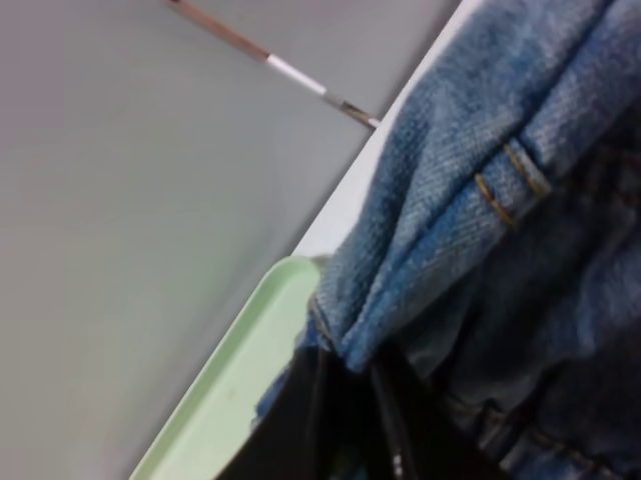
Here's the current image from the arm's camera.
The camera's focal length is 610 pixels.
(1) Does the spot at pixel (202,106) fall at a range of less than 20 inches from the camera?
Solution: yep
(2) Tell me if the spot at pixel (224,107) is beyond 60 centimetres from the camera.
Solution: nope
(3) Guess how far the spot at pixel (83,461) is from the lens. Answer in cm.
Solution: roughly 39.3 centimetres
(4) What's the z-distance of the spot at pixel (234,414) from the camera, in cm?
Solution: roughly 32.6 centimetres
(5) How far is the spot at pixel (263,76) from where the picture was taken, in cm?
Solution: roughly 28.1 centimetres
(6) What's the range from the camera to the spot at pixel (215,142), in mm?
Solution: roughly 289 millimetres
